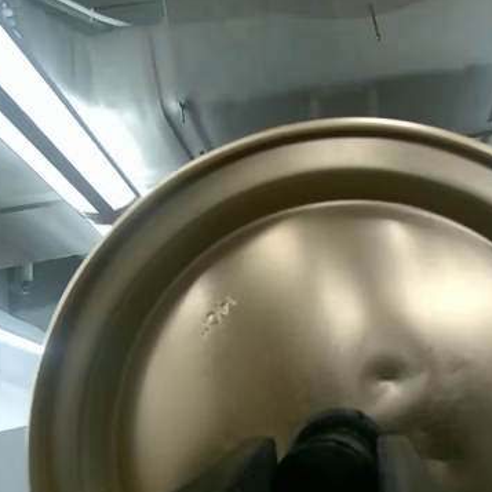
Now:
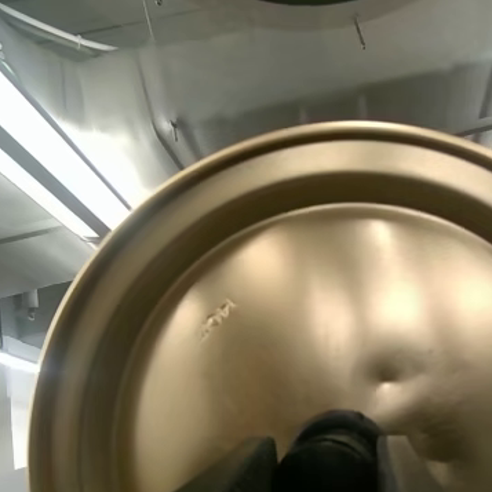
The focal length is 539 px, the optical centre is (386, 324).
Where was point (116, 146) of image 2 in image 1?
[122, 124]
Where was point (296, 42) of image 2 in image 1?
[311, 31]
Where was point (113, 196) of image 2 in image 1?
[116, 173]
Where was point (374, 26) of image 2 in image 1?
[390, 20]
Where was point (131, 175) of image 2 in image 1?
[136, 154]
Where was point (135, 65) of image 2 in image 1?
[147, 43]
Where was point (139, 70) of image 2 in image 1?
[151, 48]
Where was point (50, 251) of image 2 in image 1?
[48, 225]
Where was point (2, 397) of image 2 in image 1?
out of view
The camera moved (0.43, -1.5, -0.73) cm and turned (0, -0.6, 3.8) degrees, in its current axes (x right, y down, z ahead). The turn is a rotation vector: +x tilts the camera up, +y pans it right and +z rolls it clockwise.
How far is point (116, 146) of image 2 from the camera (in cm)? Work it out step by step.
Same point in image 1: (122, 124)
Lens distortion: small
Without the rotation = (122, 124) rotated by (0, 0.6, -3.8) degrees = (116, 143)
Shift in y = 143 - 146 = -3 px, too small to triangulate
Depth by eye ~ 207.1 cm
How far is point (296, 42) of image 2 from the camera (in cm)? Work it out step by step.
Same point in image 1: (311, 31)
Lens distortion: small
Without the rotation = (311, 31) rotated by (0, 0.6, -3.8) degrees = (298, 37)
Shift in y = 37 - 42 = -5 px, too small to triangulate
Depth by eye ~ 188.6 cm
